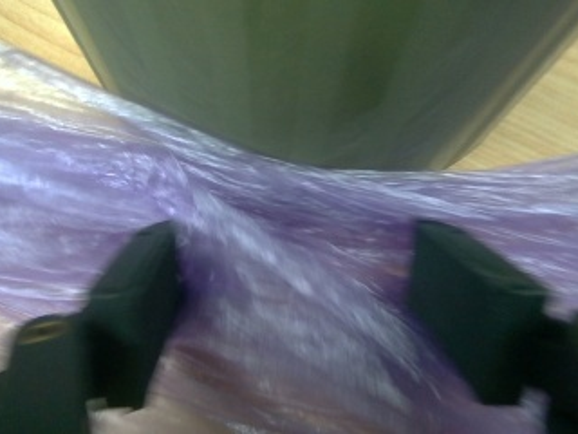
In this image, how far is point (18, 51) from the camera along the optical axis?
0.477ft

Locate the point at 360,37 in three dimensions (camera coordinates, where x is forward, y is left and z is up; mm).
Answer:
(72, -13, 32)

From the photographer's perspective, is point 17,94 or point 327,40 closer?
point 327,40

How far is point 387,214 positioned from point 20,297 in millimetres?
89

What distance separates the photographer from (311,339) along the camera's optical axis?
0.085m

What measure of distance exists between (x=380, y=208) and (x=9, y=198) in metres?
0.094

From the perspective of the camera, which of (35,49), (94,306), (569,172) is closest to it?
(94,306)

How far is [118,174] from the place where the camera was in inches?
4.13

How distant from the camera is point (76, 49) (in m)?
0.149

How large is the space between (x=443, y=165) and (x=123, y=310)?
8.6 centimetres

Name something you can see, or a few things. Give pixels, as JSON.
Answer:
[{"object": "purple film", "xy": [13, 181]}]

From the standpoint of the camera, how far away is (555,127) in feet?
0.463

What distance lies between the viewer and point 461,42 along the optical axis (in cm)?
7.6

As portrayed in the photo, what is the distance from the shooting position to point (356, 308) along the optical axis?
0.088 meters

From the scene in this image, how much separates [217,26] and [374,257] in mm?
62

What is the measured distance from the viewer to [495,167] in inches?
4.71

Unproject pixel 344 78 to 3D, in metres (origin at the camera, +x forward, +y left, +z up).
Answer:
(0.082, -0.011, 0.028)

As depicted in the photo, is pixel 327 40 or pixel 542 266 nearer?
pixel 327 40
